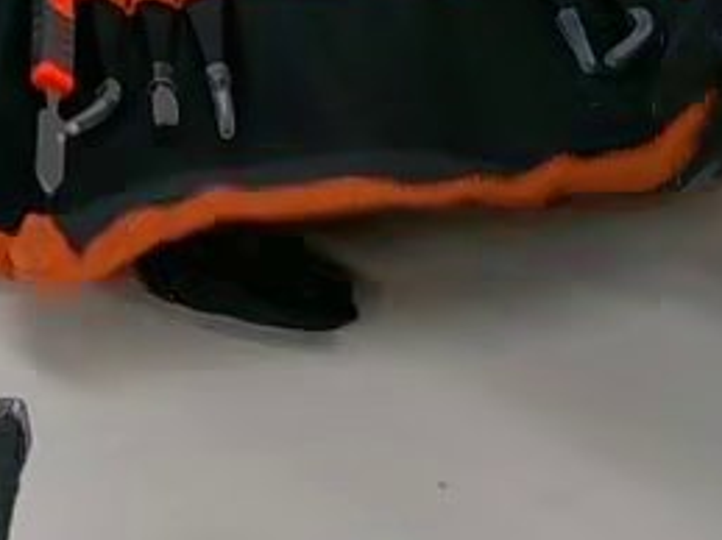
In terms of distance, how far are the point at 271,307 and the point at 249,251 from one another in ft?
0.054

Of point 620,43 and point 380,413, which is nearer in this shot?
point 380,413

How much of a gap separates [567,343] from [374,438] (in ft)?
0.145

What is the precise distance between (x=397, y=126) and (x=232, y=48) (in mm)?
51

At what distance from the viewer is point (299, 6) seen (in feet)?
0.940

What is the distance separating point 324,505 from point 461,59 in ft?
0.426

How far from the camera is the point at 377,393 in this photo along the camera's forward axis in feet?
0.682

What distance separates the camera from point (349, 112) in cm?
25.6

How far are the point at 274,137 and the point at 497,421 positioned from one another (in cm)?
8.7

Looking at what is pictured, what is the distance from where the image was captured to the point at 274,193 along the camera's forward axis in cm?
21.3

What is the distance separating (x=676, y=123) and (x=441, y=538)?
0.309 ft

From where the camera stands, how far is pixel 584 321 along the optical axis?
0.221 m

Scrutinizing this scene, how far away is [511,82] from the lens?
27.0 centimetres

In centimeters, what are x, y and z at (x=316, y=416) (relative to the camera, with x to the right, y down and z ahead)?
(-0.8, 2.7, 20.5)

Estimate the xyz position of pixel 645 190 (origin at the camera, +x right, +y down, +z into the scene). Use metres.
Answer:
(0.063, -0.017, 0.249)

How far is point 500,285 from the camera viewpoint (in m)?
0.228

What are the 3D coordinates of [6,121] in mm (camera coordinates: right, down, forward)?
(-78, -33, 239)

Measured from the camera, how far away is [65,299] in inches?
8.96

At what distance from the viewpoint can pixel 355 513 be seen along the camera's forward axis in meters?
0.189
